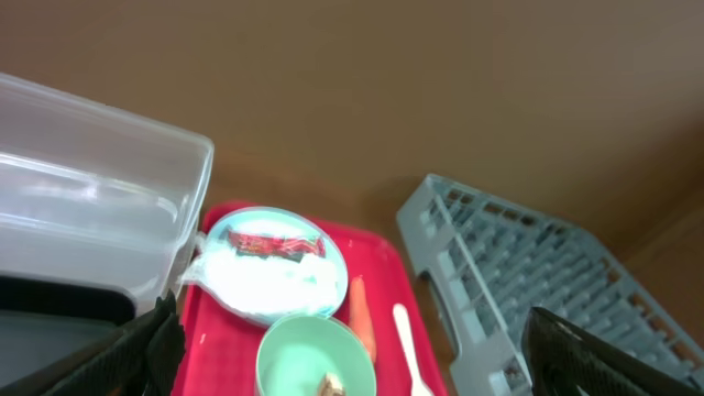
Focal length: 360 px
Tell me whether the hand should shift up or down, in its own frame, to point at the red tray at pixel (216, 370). Down
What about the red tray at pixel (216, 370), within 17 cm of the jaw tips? No
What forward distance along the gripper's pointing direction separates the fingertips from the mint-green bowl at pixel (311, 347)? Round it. 20 cm
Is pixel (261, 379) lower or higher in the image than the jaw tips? Lower
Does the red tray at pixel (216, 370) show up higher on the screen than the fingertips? No
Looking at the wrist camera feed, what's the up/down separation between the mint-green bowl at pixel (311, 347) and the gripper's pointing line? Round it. 24 cm down
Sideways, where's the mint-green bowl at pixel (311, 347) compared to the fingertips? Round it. 4 cm to the left
